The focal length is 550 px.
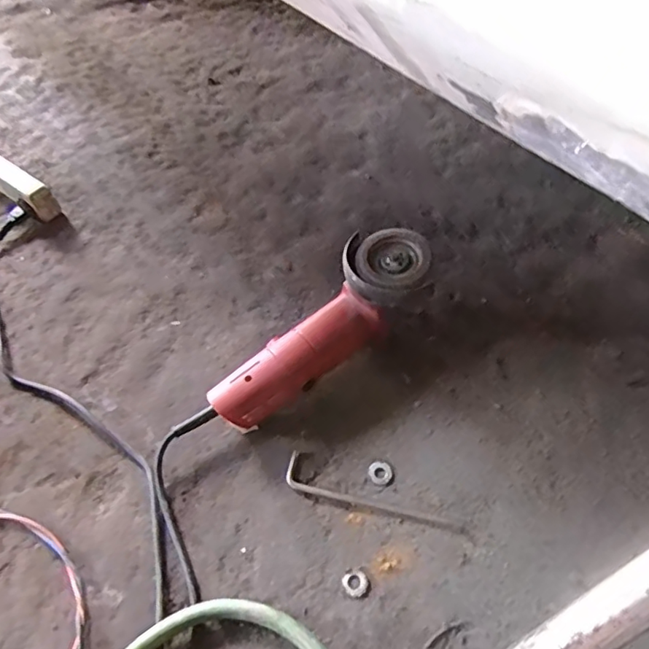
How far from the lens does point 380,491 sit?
550mm

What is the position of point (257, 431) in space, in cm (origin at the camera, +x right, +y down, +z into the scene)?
(-7.0, 11.3, 58.6)

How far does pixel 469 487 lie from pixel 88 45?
951mm

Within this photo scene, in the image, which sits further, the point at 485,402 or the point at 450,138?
the point at 450,138

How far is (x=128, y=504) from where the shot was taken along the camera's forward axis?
55.8 cm

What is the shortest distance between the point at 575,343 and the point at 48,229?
70.5 cm

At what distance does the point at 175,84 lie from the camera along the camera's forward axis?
2.976 ft

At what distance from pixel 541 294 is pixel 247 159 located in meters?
0.458

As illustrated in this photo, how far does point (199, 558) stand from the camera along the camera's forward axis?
52.7 cm

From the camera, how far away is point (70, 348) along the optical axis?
2.198 feet

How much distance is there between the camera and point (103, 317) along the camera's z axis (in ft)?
2.259

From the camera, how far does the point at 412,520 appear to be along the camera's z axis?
0.530m

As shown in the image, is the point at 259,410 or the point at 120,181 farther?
the point at 120,181

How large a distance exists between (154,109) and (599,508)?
0.816 meters

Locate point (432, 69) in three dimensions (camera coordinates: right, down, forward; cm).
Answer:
(4.2, -9.7, 21.2)

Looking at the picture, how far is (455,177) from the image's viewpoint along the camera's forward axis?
77.0 cm

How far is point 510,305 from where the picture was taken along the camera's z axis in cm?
65.6

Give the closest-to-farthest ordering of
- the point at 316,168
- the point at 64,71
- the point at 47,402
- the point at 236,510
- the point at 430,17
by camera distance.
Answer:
the point at 430,17
the point at 236,510
the point at 47,402
the point at 316,168
the point at 64,71

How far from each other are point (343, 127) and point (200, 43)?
13.20 inches

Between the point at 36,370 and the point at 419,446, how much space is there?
17.87 inches

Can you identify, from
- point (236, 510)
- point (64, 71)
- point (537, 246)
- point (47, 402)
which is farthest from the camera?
point (64, 71)

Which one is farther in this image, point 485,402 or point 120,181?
point 120,181

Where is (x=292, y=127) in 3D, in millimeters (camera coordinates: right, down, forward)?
(-49, -305, 857)
